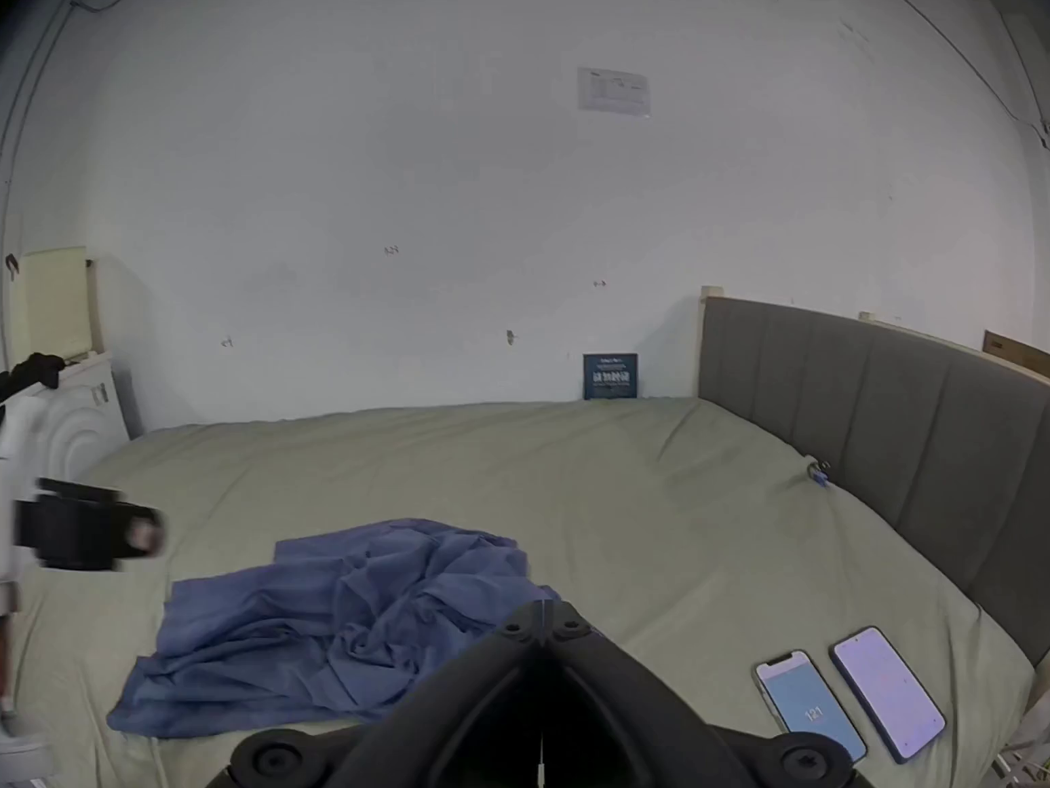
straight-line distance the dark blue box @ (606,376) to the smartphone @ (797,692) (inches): 40.4
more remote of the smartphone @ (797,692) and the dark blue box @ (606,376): dark blue box
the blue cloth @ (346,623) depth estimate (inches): 13.2
